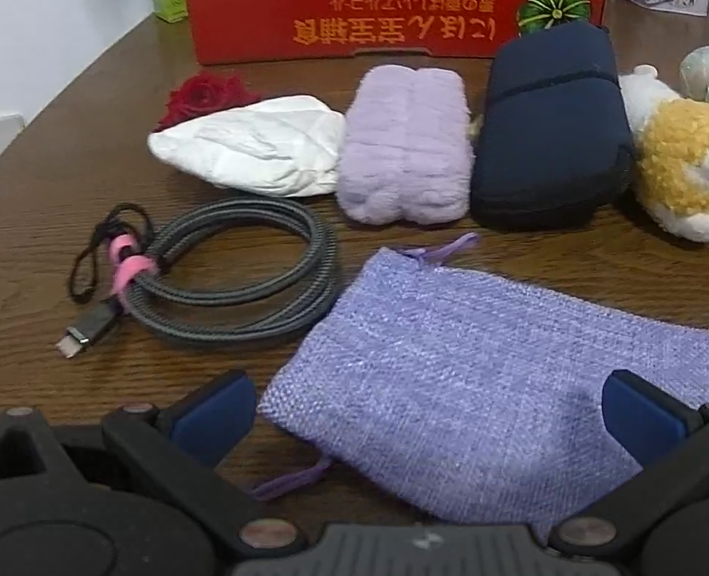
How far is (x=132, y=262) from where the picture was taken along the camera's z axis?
20.2cm

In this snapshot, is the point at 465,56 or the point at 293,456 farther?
the point at 465,56

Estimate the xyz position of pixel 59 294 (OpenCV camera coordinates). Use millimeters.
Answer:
(-136, 6, 224)

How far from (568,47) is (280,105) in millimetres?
158

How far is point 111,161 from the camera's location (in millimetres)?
309

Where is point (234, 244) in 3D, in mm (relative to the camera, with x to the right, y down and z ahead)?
(-54, -19, 237)

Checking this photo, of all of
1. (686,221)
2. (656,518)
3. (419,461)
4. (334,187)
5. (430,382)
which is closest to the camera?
(656,518)

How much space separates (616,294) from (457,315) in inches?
2.66

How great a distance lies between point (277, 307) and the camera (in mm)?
200

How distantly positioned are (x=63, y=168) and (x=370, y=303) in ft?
0.797

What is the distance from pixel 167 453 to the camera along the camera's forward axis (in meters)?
0.083

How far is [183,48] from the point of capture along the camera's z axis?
461 millimetres

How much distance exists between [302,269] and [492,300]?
0.069 m

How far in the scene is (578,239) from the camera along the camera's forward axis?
0.222 meters

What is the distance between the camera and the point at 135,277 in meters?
0.199

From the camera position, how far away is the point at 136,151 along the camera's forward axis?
1.032ft

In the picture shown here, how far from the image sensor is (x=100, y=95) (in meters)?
0.396

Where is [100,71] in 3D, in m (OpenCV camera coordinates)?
(-0.243, -0.193, 0.441)

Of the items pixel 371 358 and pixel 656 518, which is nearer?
pixel 656 518

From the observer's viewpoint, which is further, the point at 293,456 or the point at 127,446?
the point at 293,456

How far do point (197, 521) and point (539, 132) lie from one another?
0.207 m

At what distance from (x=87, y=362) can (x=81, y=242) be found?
0.083 metres

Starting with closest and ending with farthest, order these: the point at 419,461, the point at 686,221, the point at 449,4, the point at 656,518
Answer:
the point at 656,518
the point at 419,461
the point at 686,221
the point at 449,4
